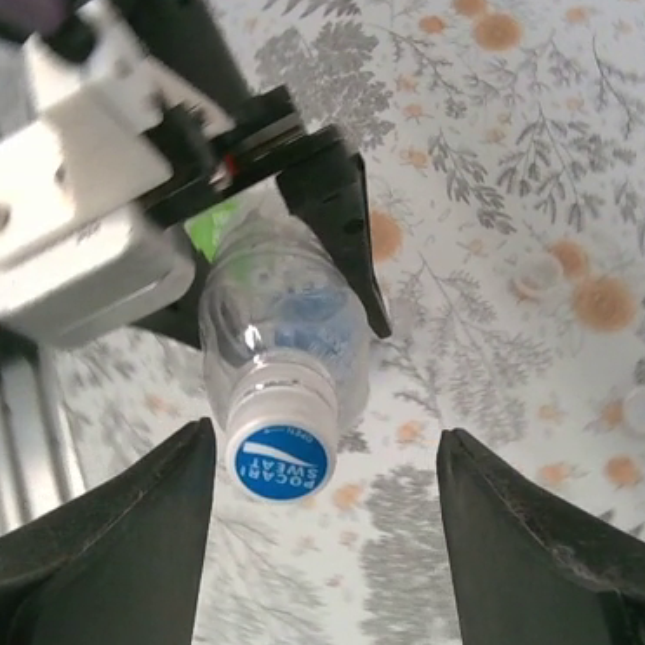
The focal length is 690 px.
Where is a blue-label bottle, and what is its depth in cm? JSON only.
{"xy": [287, 331], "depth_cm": 20.6}
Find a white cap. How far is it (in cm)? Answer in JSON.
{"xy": [280, 458], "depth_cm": 17.8}
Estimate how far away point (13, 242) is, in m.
0.143
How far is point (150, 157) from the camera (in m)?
0.134
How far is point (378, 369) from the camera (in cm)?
47.5
